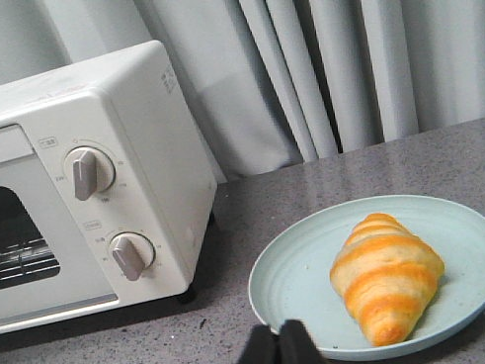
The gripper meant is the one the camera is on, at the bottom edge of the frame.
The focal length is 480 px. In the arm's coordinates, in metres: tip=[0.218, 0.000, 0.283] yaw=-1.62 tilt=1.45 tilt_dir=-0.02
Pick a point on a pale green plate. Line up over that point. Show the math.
Pale green plate: at (291, 287)
Spot straight below the gripper: below the picture
Gap right in the picture ≈ -0.035 m
Gap up in the picture ≈ 0.259 m
Picture right, in the arm's axes = (cos(yaw), sin(yaw)) = (cos(-1.62), sin(-1.62)) = (-0.049, -0.999)
Picture up, in the arm's axes = (-sin(yaw), cos(yaw)) = (0.999, -0.049)
Move = gap right × picture right + gap up × picture up = -0.035 × (-0.049, -0.999) + 0.259 × (0.999, -0.049) = (0.260, 0.022) m
New position = tip + move = (0.218, 0.000) + (0.260, 0.022) = (0.478, 0.022) m
Length of the move = √(0.260² + 0.022²) = 0.261 m
Lined up before moving (within 0.02 m)? 0.261 ≥ 0.02, so no
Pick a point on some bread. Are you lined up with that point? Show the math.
Bread: at (385, 278)
Spot straight below the gripper: below the picture
Gap right in the picture ≈ 0.041 m
Gap up in the picture ≈ 0.189 m
Picture right, in the arm's axes = (cos(yaw), sin(yaw)) = (cos(-1.62), sin(-1.62)) = (-0.049, -0.999)
Picture up, in the arm's axes = (-sin(yaw), cos(yaw)) = (0.999, -0.049)
Move = gap right × picture right + gap up × picture up = 0.041 × (-0.049, -0.999) + 0.189 × (0.999, -0.049) = (0.187, -0.050) m
New position = tip + move = (0.218, 0.000) + (0.187, -0.050) = (0.405, -0.050) m
Length of the move = √(0.187² + (-0.050)²) = 0.194 m
Lined up (within 0.02 m)? 0.194 ≥ 0.02, so no
